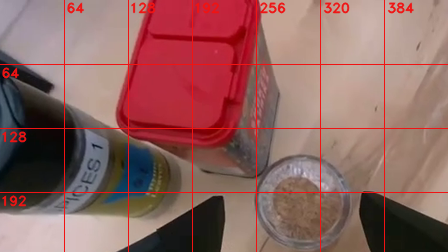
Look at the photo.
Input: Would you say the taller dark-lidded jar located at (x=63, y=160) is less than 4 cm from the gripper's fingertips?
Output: no
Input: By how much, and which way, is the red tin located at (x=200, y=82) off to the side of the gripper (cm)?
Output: left 3.3 cm
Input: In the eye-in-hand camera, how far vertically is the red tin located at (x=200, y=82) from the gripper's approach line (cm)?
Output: up 4.7 cm
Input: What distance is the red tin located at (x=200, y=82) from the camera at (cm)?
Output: 9.8 cm
